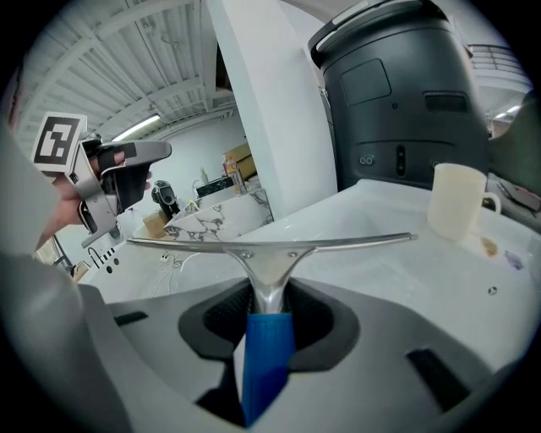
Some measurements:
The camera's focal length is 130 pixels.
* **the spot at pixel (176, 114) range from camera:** 2.352 m.
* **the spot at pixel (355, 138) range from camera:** 0.354 m.
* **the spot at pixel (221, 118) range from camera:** 3.057 m.
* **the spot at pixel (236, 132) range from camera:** 3.349 m.
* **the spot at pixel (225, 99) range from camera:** 2.361 m.
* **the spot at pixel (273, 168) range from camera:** 0.363 m.
